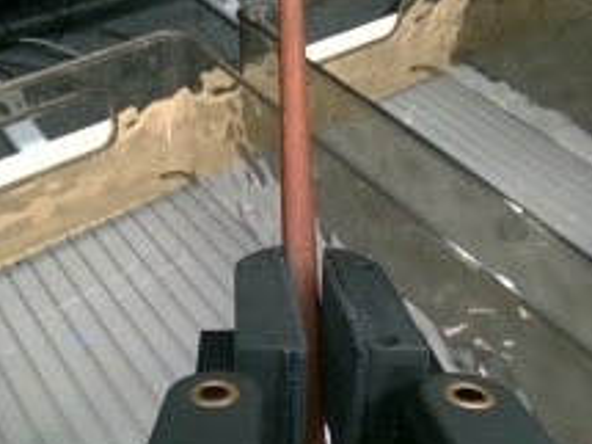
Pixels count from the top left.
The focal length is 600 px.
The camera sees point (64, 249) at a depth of 0.262 metres.
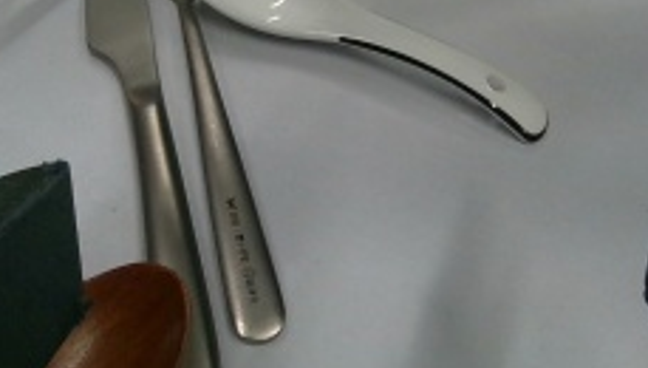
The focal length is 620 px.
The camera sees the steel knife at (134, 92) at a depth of 0.181 metres.
